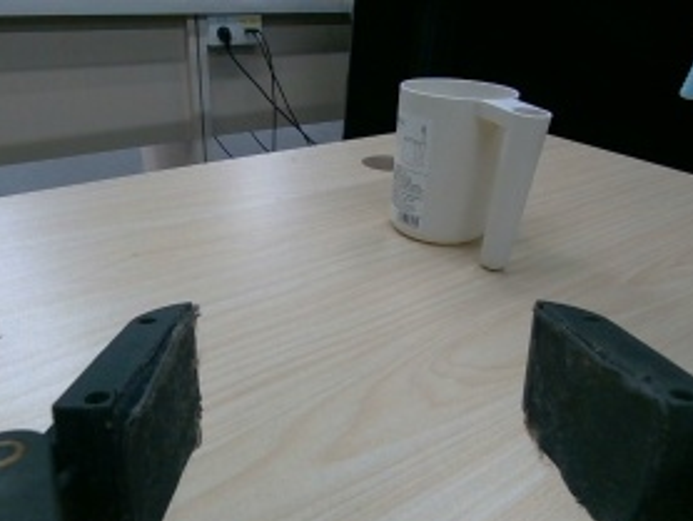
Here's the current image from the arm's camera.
Q: Tell me if the cup seen at column 469, row 133 would slide into a 20 centimetres opening without touching the sides.
A: yes
